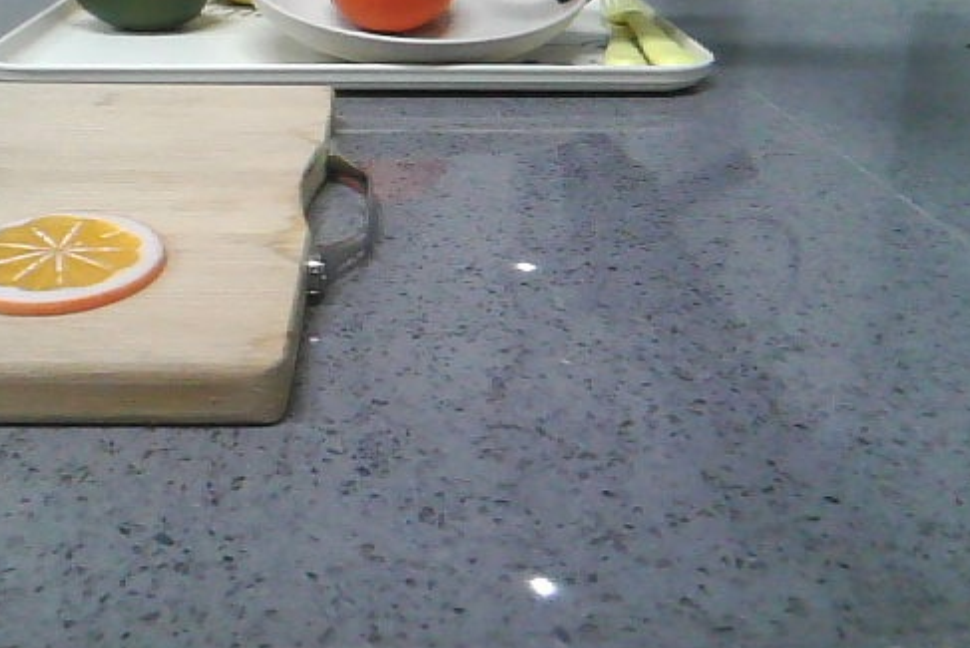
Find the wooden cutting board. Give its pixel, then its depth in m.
(62, 296), 0.247 m
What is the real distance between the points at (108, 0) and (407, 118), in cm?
21.1
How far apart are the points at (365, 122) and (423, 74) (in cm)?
3.7
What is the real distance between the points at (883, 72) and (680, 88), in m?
0.414
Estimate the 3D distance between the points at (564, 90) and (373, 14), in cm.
10.7
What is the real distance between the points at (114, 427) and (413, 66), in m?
0.291
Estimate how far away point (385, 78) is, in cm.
48.1
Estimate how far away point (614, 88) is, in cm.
47.8
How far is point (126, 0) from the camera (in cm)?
57.6
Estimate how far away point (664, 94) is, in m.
0.482
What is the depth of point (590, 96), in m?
0.483
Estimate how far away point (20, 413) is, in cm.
23.0
